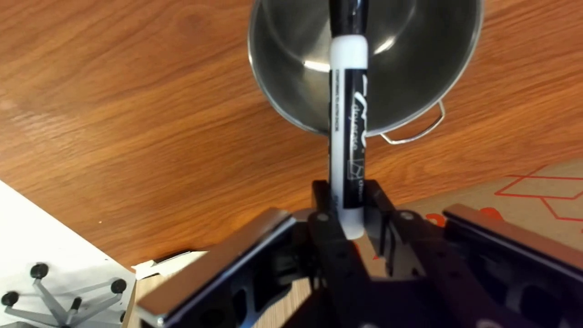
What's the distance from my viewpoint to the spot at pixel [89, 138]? 24.8 cm.
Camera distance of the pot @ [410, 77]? 17.7 cm.
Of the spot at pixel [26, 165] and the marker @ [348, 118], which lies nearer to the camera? The marker @ [348, 118].
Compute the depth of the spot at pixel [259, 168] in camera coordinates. 27.3 cm.
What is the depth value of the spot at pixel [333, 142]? 15.4 cm.
